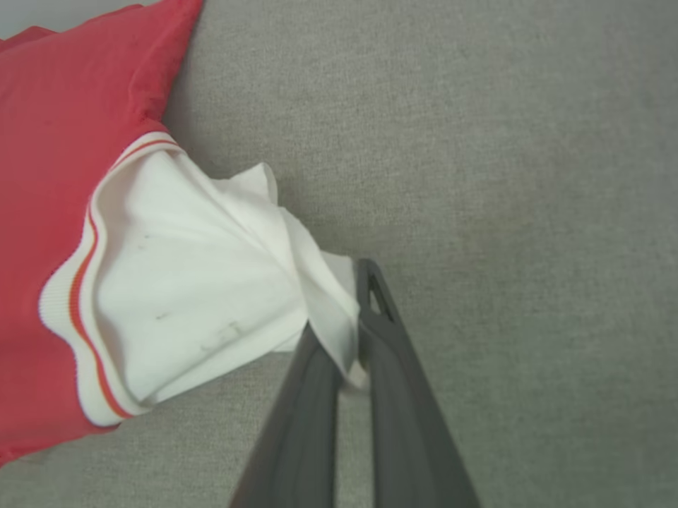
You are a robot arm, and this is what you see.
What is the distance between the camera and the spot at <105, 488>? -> ~6.4 inches
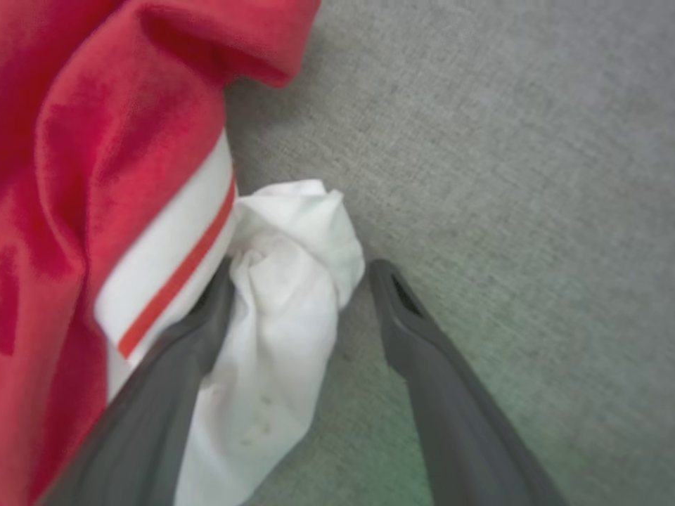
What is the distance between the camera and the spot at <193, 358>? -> ~2.9 inches
